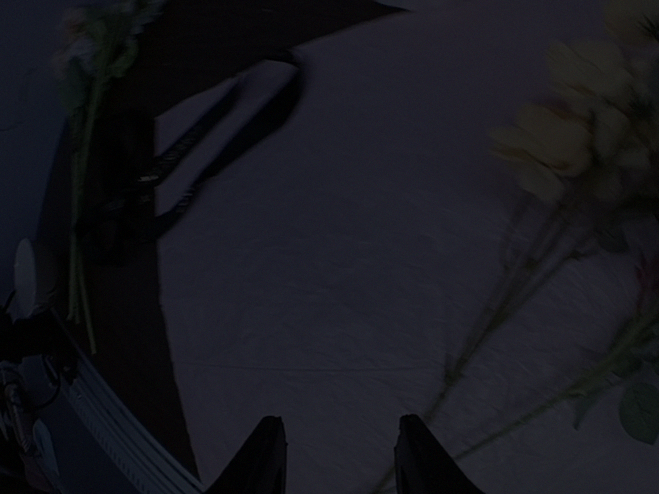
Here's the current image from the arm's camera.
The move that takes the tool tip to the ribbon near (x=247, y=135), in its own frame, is seven centimetres left, six centimetres up and twenty-two centimetres forward.
